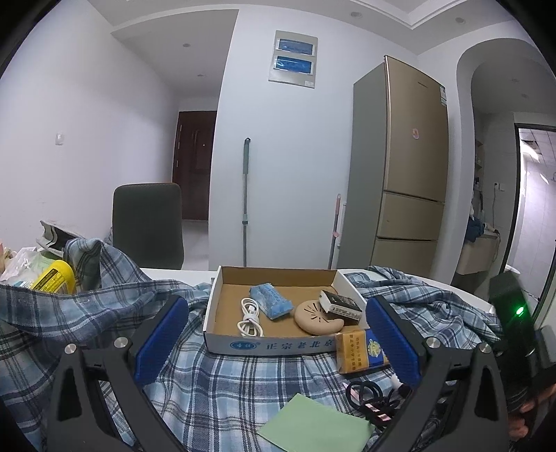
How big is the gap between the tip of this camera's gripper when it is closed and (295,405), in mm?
153

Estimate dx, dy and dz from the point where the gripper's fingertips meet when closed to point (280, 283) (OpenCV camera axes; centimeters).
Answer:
(0.5, 6.5, 29.2)

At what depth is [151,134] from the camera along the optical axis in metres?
2.551

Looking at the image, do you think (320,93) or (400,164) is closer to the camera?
(400,164)

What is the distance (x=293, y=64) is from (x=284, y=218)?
45.57 inches

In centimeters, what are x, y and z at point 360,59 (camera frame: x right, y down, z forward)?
(66.9, -141.7, 120.5)

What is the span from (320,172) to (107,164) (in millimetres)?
2128

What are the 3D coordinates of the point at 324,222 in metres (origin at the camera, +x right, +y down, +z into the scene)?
(0.336, -0.090, 1.533)

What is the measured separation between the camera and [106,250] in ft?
0.697

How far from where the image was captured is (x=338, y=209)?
118.7 centimetres

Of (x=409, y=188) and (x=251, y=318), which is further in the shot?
(x=409, y=188)

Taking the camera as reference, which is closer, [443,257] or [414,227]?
[414,227]

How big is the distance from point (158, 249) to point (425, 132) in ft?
5.323

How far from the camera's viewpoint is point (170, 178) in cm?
368.2

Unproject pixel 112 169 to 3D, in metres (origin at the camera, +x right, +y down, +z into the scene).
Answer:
(-1.822, -0.709, 1.750)

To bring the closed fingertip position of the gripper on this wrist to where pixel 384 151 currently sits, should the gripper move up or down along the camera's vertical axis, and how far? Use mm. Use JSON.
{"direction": "up", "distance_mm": 479}

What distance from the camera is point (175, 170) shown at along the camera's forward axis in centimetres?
371.8

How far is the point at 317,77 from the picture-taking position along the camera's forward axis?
1234 millimetres

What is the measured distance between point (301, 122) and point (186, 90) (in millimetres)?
3098

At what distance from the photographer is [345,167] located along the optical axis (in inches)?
56.82

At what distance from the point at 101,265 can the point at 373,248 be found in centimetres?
117.5

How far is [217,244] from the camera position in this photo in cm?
147.2

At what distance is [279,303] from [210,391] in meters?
0.178

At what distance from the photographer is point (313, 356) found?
0.252 meters

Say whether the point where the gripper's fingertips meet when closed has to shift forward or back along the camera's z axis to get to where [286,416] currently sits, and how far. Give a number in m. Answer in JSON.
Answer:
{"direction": "forward", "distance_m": 0.027}

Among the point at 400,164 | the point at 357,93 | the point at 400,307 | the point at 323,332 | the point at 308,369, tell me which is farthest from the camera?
the point at 357,93

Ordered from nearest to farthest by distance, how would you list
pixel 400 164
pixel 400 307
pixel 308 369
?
pixel 308 369 → pixel 400 307 → pixel 400 164
